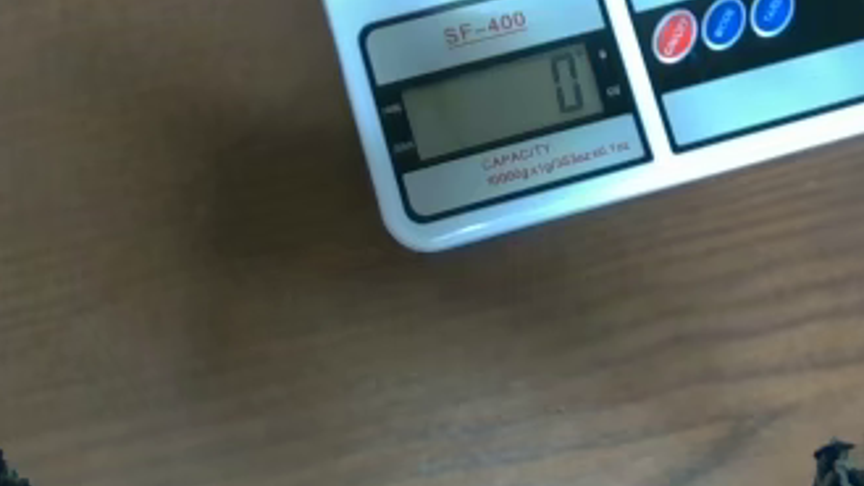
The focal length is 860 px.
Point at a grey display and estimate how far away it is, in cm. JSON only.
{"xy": [531, 95], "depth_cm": 22.7}
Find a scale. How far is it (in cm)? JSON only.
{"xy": [613, 19], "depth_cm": 23.1}
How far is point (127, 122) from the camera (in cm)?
24.2
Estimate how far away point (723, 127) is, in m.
0.229
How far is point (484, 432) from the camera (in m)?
0.225
